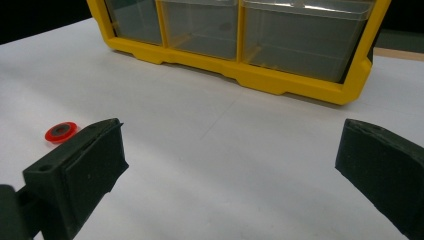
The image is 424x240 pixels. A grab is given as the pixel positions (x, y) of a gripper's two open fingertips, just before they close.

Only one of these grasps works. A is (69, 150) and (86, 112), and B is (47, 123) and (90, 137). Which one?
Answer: B

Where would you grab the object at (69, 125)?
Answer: [[35, 148], [88, 122]]

